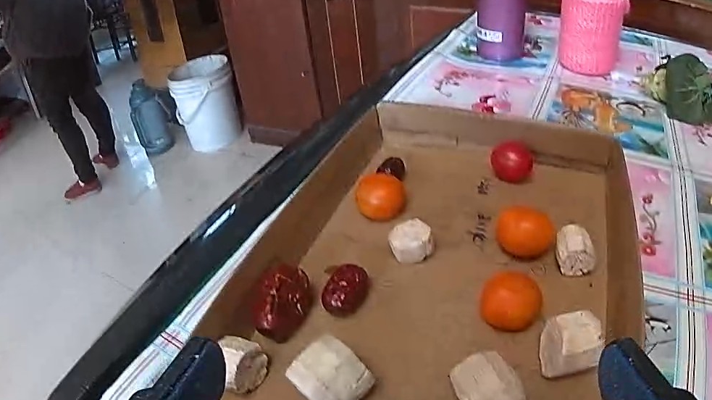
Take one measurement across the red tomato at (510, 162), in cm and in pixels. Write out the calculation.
Physical span ≈ 3.3 cm
Endpoints: (490, 162), (534, 162)
Span in pixels = 534 − 490 = 44 px
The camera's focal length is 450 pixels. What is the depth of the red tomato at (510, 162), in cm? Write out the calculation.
Distance = focal length × physical span / span in pixels = 450 × 3.3 / 44 = 33.8 cm
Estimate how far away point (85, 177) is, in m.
1.611
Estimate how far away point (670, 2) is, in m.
1.052
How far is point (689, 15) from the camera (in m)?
1.047
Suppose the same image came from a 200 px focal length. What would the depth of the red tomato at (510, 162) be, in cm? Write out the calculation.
Distance = focal length × physical span / span in pixels = 200 × 3.3 / 44 = 15.0 cm
